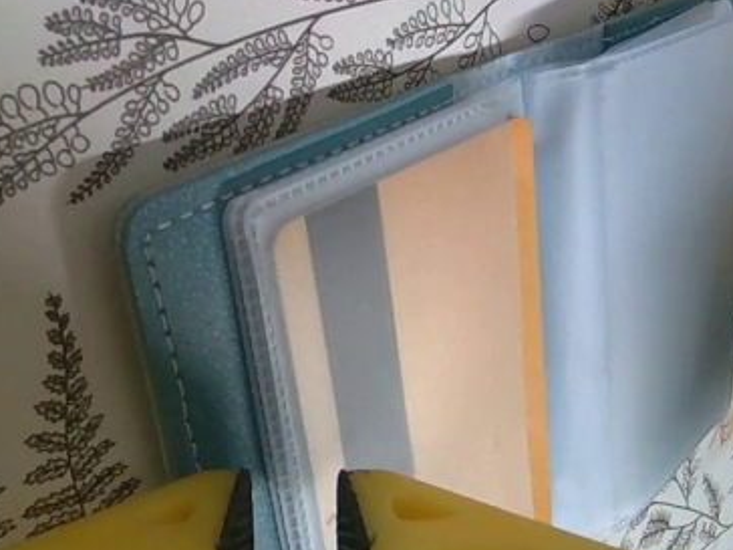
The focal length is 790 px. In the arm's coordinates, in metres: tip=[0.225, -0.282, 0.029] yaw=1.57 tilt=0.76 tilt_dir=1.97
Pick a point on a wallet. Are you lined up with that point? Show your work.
Wallet: at (542, 210)
Going straight down, the gripper lands at: (283, 495)
Gap right in the picture ≈ 0.059 m
Gap up in the picture ≈ 0.028 m
Picture right, in the arm's axes = (cos(yaw), sin(yaw)) = (cos(1.57), sin(1.57)) = (0.001, 1.000)
Picture up, in the arm's axes = (-sin(yaw), cos(yaw)) = (-1.000, 0.001)
Move = gap right × picture right + gap up × picture up = 0.059 × (0.001, 1.000) + 0.028 × (-1.000, 0.001) = (-0.028, 0.059) m
Goal = tip + move = (0.225, -0.282) + (-0.028, 0.059) = (0.197, -0.223) m
Length of the move = √((-0.028)² + 0.059²) = 0.065 m
Lined up (within 0.02 m)? 0.065 ≥ 0.02, so no
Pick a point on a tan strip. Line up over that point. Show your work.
Tan strip: at (462, 206)
Going straight down, the gripper lands at: (283, 495)
Gap right in the picture ≈ 0.033 m
Gap up in the picture ≈ 0.032 m
Picture right, in the arm's axes = (cos(yaw), sin(yaw)) = (cos(1.57), sin(1.57)) = (0.001, 1.000)
Picture up, in the arm's axes = (-sin(yaw), cos(yaw)) = (-1.000, 0.001)
Move = gap right × picture right + gap up × picture up = 0.033 × (0.001, 1.000) + 0.032 × (-1.000, 0.001) = (-0.032, 0.033) m
Goal = tip + move = (0.225, -0.282) + (-0.032, 0.033) = (0.193, -0.249) m
Length of the move = √((-0.032)² + 0.033²) = 0.046 m
Lined up to begin with (within 0.02 m)? 0.046 ≥ 0.02, so no
